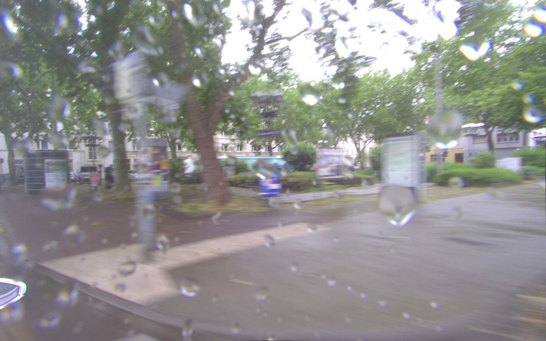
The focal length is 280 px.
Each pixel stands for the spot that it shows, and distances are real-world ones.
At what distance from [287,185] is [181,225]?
7.33 meters

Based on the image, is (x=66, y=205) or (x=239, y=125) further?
(x=239, y=125)

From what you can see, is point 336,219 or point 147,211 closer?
point 147,211

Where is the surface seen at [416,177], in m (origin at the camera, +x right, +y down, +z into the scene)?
(4.86, 0.07, 9.50)

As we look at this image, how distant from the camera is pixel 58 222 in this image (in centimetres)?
803

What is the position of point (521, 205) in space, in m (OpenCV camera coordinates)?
(8.32, 0.95, 9.35)

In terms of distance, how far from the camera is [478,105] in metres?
36.0

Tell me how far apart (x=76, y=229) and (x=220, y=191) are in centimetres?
454

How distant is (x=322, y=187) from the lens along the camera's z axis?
14798mm

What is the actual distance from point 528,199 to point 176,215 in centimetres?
1292

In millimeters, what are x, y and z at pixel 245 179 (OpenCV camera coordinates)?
(-1988, 270, 19727)

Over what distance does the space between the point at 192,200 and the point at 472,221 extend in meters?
9.84

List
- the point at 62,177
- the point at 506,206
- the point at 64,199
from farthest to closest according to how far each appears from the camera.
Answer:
the point at 62,177, the point at 64,199, the point at 506,206

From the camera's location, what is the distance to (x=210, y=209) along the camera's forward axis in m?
9.64

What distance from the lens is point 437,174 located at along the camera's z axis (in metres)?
17.7

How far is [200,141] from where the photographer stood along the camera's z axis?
10257 mm

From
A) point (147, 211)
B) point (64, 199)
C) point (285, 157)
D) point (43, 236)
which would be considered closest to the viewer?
point (147, 211)

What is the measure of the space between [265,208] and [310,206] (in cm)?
156

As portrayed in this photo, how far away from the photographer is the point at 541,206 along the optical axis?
8.98 meters

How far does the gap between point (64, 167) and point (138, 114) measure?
1715 centimetres

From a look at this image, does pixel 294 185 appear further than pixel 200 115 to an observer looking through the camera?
Yes

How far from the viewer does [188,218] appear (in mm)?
8559

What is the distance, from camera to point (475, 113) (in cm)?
3703
